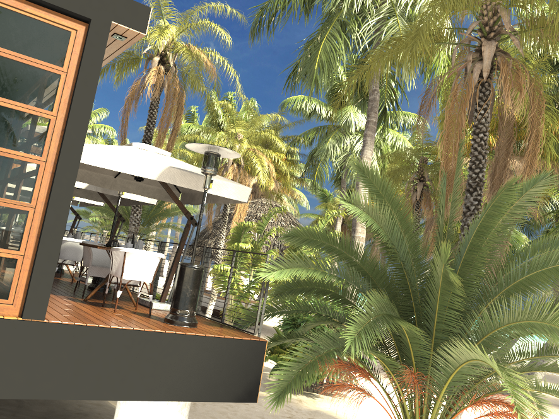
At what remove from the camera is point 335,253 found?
26.6ft

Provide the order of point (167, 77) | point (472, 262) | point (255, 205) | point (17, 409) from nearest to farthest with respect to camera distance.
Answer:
point (472, 262) < point (17, 409) < point (167, 77) < point (255, 205)

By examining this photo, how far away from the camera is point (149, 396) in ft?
19.1

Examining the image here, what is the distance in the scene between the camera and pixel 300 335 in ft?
26.6

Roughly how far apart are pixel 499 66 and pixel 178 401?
7.73 m

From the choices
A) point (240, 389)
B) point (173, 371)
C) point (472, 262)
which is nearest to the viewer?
point (173, 371)

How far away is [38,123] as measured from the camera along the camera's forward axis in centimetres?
528

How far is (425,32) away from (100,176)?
220 inches

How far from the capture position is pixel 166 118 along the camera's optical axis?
20.9 m

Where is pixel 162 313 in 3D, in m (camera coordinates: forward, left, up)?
(7.58, 1.57, -1.40)

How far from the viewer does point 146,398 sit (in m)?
5.79

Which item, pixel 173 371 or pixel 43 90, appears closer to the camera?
pixel 43 90

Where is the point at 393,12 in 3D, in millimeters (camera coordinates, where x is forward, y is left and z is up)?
(15192, -3137, 5437)

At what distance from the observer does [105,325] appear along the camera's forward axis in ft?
18.3

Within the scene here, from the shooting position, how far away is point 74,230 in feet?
34.6

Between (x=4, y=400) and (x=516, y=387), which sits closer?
(x=516, y=387)

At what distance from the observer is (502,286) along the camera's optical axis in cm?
700

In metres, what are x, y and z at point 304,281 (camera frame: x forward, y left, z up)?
(8.80, -0.39, -1.13)

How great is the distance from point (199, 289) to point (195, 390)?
1.15 meters

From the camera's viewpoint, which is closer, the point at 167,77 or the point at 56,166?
the point at 56,166

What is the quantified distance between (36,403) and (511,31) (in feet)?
34.0

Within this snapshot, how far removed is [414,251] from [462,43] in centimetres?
476

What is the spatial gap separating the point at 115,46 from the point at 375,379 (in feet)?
18.2
